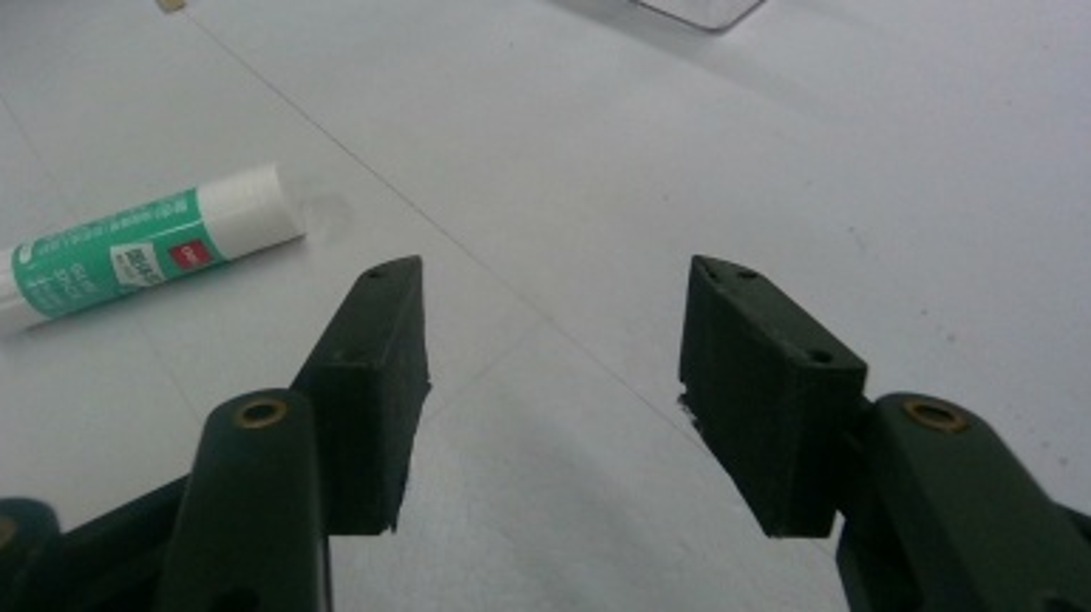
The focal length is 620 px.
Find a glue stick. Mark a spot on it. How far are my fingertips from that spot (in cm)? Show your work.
Where the fingertips would meet: at (549, 307), depth ≈ 11.2 cm
Glue stick: at (199, 228), depth ≈ 18.7 cm
Forward = object depth − fingertip depth = 18.7 − 11.2 = 7.5 cm
Right of the fingertips ≈ -10.1 cm
Down from the fingertips ≈ -2.0 cm
Total distance = √(forward² + right² + down²) = √(7.5² + (-10.1)² + (-2.0)²) = 12.7 cm
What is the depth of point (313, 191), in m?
0.223
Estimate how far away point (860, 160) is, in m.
0.203
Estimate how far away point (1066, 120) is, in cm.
20.5
